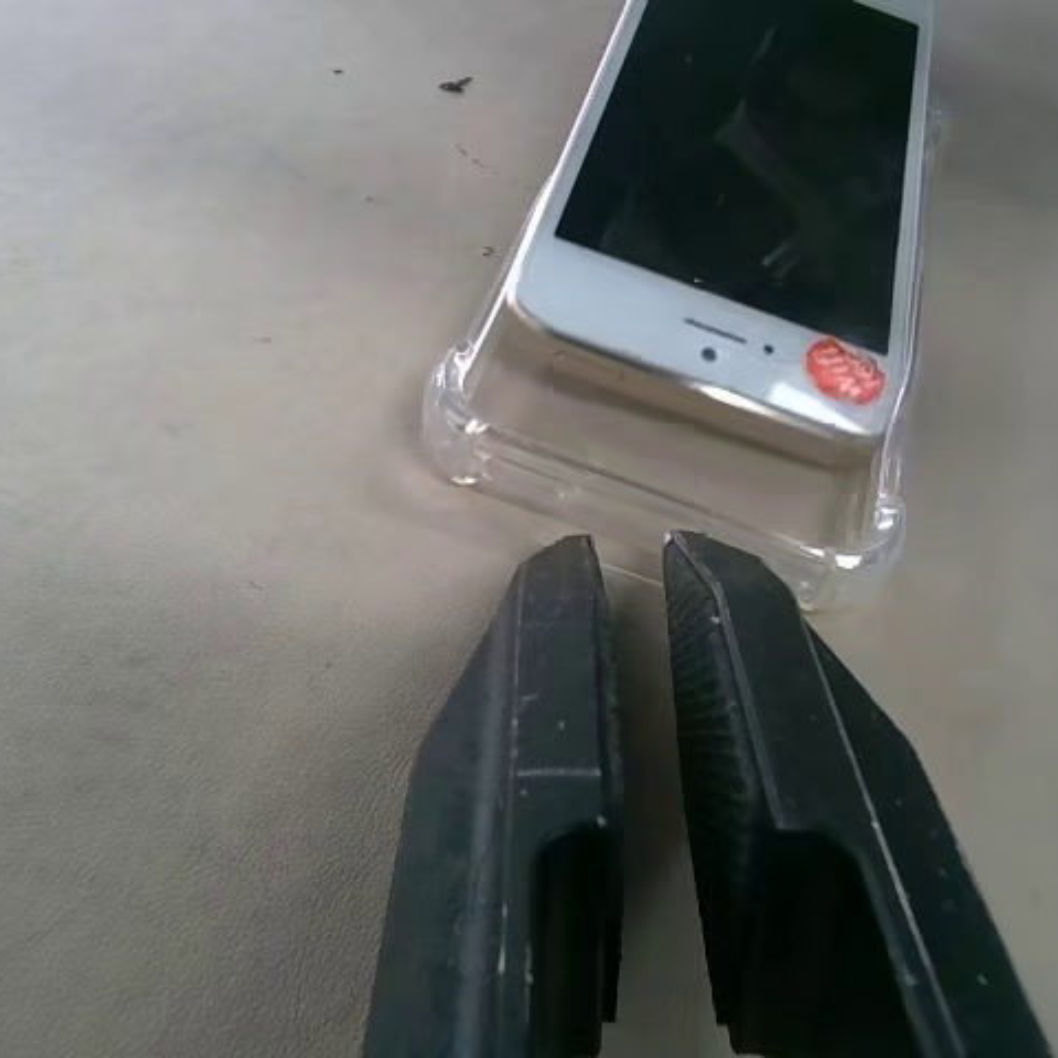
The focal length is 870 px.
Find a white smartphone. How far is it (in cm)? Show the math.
Pixel: (721, 243)
Edges: (578, 118), (917, 244)
Apparent size = √((917 - 578)² + (244 - 118)²) = 362 px
Physical size ≈ 5.4 cm
Depth = focal length · physical size / apparent size = 870 · 5.4 / 362 = 13.0 cm
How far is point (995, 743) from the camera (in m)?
0.11
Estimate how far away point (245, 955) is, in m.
0.08
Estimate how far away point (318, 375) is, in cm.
11.4
